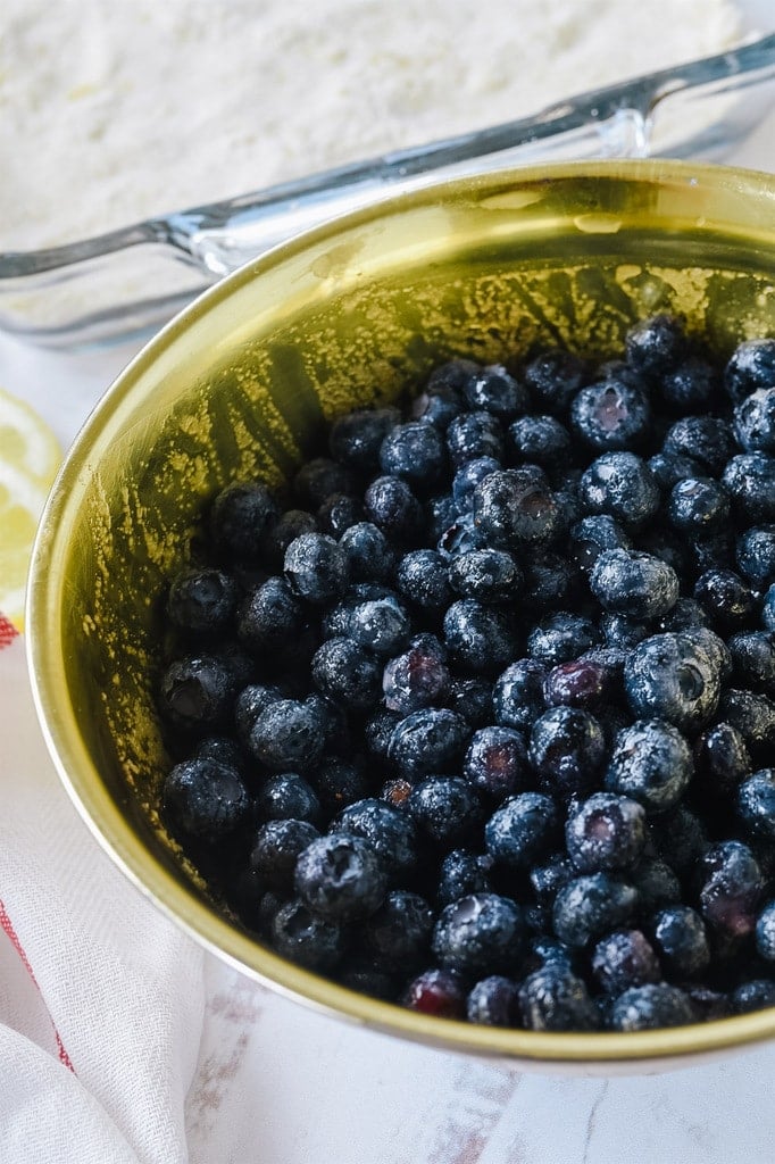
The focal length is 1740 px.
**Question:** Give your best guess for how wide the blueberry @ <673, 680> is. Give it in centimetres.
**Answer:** 1.7cm

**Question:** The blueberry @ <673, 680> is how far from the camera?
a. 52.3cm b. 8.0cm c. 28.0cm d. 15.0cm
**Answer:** c. 28.0cm

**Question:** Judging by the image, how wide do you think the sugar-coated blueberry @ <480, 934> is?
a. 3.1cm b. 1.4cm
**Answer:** b. 1.4cm

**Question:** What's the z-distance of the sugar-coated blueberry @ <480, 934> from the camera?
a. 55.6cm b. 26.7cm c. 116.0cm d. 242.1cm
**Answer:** b. 26.7cm

